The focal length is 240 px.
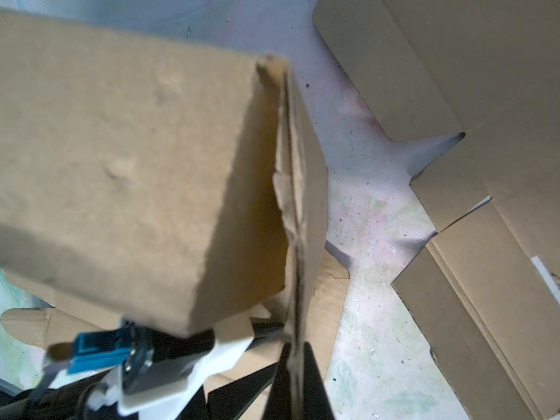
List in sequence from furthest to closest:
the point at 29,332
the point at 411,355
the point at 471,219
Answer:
the point at 29,332, the point at 411,355, the point at 471,219

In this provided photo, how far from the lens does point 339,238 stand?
0.201 metres

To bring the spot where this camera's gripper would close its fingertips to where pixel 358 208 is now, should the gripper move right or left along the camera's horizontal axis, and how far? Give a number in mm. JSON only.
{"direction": "right", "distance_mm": 62}

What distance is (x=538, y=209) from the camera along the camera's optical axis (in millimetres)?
162

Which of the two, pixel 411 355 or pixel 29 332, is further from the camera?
pixel 29 332

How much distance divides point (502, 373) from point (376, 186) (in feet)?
0.552

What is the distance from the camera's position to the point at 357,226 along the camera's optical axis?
197 mm

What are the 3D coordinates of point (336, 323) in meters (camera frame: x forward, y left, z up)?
(0.208, -0.051, -0.096)

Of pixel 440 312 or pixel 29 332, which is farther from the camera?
pixel 29 332

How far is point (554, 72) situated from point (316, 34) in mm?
168

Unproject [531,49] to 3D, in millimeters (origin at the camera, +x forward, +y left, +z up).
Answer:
(156, -173, 104)

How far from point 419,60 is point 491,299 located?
180mm

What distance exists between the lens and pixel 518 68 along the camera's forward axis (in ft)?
0.519

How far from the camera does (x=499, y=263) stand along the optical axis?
0.170m

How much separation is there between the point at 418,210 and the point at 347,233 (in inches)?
2.33

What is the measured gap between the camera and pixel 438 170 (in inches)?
6.72

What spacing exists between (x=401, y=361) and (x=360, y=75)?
225 millimetres

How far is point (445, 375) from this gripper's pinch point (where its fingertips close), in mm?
133

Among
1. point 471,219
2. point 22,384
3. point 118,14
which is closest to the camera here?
point 471,219

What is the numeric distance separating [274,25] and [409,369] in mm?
298

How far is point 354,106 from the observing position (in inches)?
7.54

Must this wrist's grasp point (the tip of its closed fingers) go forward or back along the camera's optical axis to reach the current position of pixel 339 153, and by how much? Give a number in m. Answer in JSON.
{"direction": "forward", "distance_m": 0.104}

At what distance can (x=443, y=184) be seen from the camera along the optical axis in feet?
0.558

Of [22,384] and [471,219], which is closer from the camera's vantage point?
[471,219]

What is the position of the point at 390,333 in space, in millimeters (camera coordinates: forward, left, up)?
(197, -97, -100)

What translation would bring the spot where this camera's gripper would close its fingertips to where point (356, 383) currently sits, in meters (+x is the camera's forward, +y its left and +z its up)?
(0.116, -0.065, -0.095)

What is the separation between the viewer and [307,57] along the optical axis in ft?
0.649
